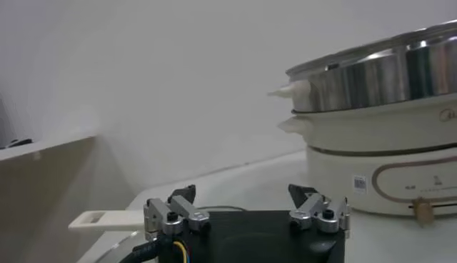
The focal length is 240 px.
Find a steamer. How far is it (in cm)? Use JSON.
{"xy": [385, 78], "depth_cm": 26.8}
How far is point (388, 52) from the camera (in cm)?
26.4
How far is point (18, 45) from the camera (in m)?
0.670
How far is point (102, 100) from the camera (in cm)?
69.8
